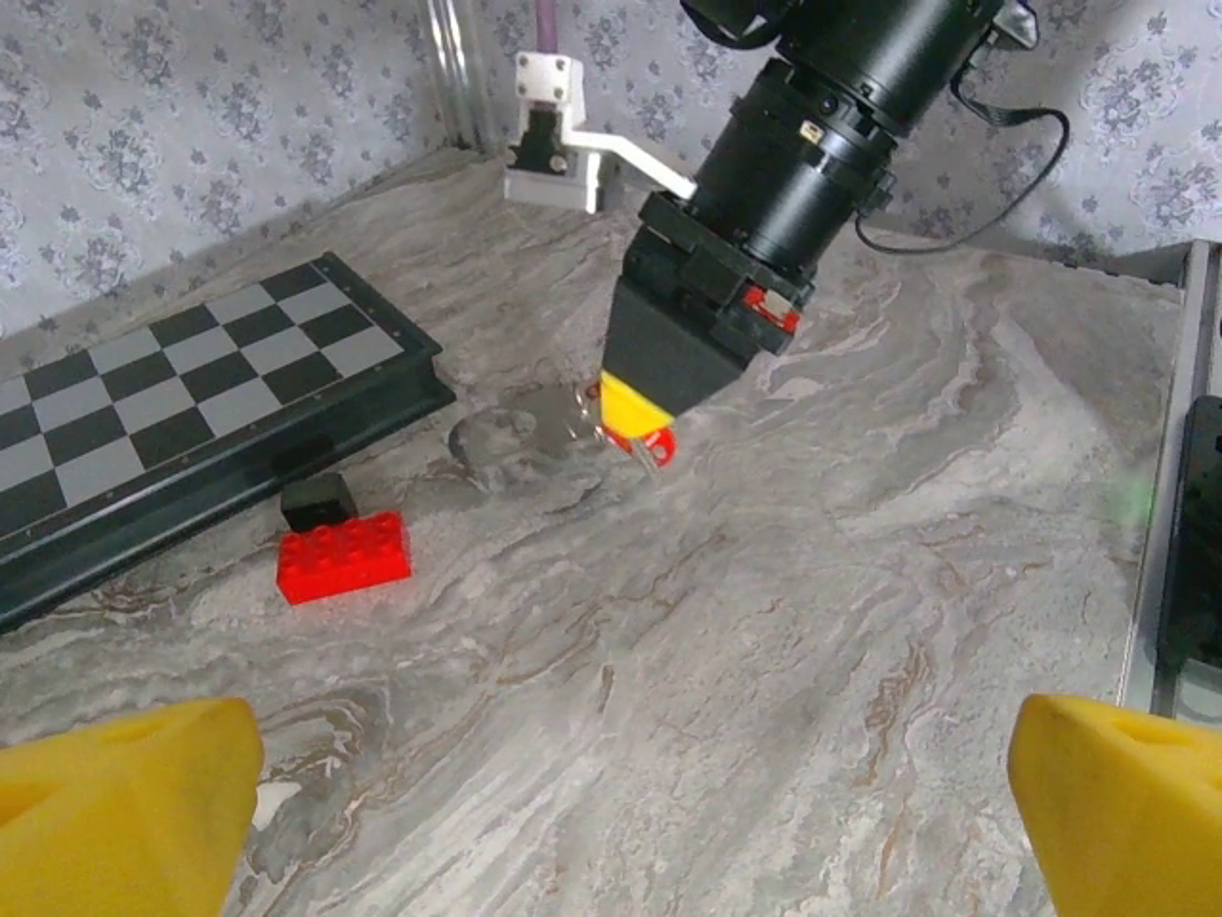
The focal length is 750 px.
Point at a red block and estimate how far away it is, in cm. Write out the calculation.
Location: (354, 554)
Endpoints: (277, 572), (405, 542)
Size in pixels = sqrt((405 - 277)**2 + (572 - 542)**2) = 131 px
True size ~ 6.4 cm
Depth = focal length * true size / size in pixels = 750 * 6.4 / 131 = 36.6 cm
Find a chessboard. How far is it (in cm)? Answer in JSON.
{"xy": [149, 434], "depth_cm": 42.8}
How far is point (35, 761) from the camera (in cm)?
7.5
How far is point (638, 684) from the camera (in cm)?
33.8
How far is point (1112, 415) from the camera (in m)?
0.443
